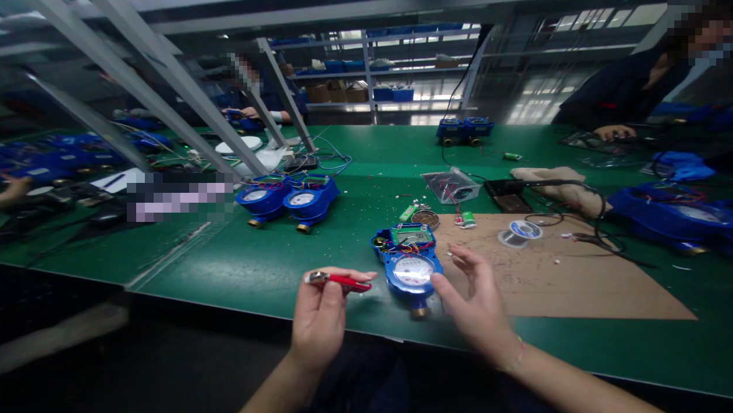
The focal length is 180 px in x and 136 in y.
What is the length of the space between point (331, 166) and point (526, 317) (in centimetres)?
76.4

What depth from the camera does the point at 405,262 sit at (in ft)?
0.925

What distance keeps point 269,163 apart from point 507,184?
0.866 meters

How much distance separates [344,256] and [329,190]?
21.7 centimetres

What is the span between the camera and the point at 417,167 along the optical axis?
2.195 feet

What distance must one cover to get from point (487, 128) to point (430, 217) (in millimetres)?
636

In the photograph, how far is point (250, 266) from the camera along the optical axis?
0.420 metres

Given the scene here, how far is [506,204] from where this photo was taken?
0.442 meters

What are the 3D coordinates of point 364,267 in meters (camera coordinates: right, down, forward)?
(-0.002, 0.169, 0.371)

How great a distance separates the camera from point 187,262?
1.522ft

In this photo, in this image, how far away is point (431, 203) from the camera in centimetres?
50.7

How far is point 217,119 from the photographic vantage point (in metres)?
0.464

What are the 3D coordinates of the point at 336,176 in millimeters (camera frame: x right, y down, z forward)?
(-107, -146, 681)

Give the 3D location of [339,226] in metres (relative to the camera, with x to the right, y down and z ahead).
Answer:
(-0.070, 0.071, 0.483)

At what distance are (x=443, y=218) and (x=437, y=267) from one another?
22.4 centimetres

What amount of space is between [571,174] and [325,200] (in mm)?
676

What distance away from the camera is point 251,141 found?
1011 mm

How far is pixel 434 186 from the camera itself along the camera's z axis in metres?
0.543
